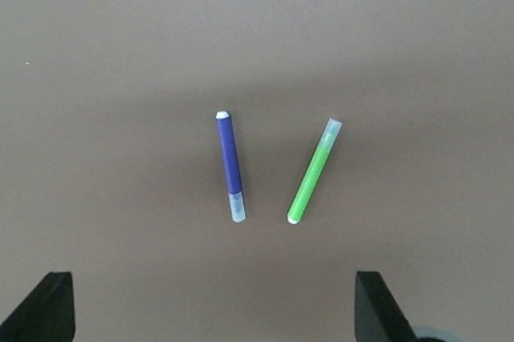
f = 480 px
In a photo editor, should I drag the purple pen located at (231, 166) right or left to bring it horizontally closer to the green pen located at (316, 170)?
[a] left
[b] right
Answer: b
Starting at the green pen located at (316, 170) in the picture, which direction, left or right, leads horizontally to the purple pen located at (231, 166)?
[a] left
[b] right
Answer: a
